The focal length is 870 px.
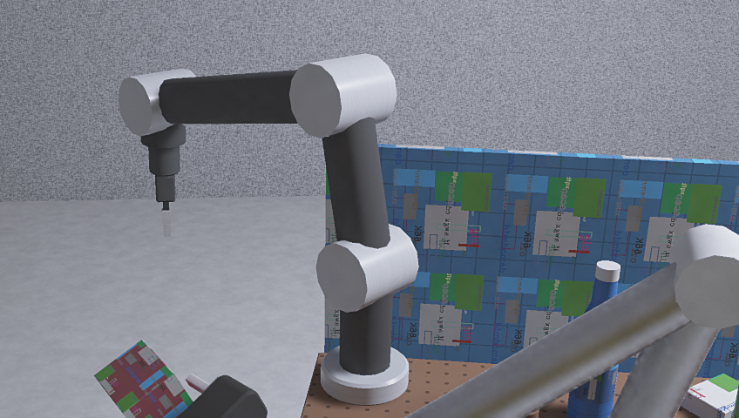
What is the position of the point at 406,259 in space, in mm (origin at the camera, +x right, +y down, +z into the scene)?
(51, 70, 1204)

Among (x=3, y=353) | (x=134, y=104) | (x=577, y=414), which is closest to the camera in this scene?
(x=577, y=414)

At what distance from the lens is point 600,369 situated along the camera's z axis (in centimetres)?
71.3

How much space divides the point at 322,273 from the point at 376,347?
0.131 meters

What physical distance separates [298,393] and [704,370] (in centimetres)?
134.8

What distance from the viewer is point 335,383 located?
1.227 meters

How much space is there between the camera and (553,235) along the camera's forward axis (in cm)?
142.1

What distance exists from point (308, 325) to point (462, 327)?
1508 mm

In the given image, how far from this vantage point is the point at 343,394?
1.224 m

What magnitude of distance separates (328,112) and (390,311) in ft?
0.984

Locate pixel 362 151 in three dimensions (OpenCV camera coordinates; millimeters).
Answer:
(-9, -76, 1151)

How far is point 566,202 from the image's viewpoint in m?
1.399

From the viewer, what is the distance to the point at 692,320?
2.294 feet

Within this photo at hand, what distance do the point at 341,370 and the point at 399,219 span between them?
297mm

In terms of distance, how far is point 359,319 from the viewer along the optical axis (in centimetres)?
120.7

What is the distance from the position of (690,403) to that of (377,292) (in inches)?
18.66

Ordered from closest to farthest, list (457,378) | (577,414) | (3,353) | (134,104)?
(577,414) → (457,378) → (134,104) → (3,353)

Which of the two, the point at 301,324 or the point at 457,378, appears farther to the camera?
the point at 301,324

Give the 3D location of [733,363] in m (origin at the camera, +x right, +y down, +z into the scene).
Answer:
(0.614, 0.261, 1.473)

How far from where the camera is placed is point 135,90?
141.5cm

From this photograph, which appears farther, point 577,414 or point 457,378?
point 457,378

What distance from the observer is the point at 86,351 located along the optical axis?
274.4 centimetres

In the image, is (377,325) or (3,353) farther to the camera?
(3,353)
